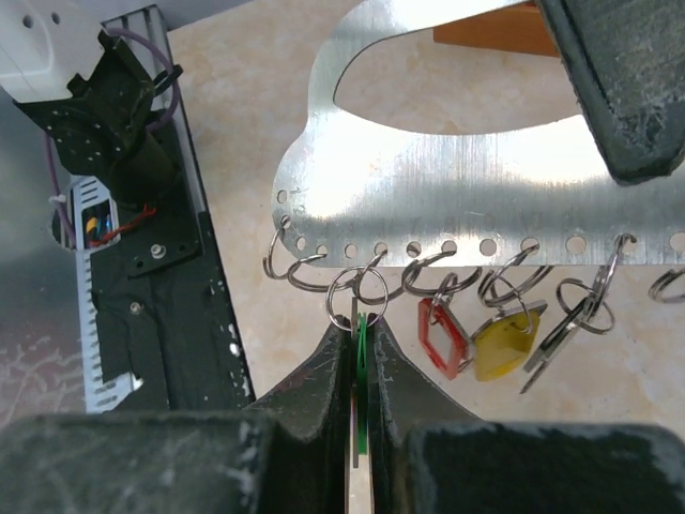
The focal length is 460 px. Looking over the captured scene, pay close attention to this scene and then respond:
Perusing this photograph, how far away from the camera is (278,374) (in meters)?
0.365

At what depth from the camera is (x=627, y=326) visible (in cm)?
32.8

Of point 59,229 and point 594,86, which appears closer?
point 594,86

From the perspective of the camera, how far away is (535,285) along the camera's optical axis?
0.356 m

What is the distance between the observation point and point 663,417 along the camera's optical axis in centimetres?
29.6

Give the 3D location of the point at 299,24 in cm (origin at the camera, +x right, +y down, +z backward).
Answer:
(-5.2, -28.2, -56.5)

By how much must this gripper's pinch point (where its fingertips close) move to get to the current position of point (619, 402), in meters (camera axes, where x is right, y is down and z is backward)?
(0.186, 0.079, -0.157)

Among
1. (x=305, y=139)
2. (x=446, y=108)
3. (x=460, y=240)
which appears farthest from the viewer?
(x=446, y=108)

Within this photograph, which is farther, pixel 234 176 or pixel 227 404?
pixel 234 176

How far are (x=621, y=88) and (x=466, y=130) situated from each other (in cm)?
36.8

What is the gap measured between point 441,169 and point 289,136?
0.378 m

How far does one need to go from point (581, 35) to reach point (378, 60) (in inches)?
17.73

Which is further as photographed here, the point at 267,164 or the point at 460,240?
the point at 267,164

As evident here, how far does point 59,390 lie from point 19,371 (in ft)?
0.150

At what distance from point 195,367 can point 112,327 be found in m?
0.088

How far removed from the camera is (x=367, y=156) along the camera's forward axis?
136 millimetres

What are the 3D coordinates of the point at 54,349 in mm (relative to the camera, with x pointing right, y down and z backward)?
(-245, 79, -408)

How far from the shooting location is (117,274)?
434 millimetres

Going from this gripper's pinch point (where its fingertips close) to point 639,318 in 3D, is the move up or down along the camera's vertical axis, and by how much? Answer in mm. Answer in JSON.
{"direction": "down", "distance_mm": 25}

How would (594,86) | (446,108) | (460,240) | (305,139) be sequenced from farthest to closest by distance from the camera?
1. (446,108)
2. (305,139)
3. (460,240)
4. (594,86)

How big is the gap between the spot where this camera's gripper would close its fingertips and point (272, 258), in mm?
275

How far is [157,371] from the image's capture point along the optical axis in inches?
14.99

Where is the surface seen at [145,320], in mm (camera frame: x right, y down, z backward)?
(-167, 54, -404)

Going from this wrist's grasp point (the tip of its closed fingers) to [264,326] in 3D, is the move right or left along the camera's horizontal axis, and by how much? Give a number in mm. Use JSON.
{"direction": "left", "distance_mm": 70}

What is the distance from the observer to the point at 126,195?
1.442ft

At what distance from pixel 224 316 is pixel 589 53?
0.351 metres

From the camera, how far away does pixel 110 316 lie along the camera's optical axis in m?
0.413
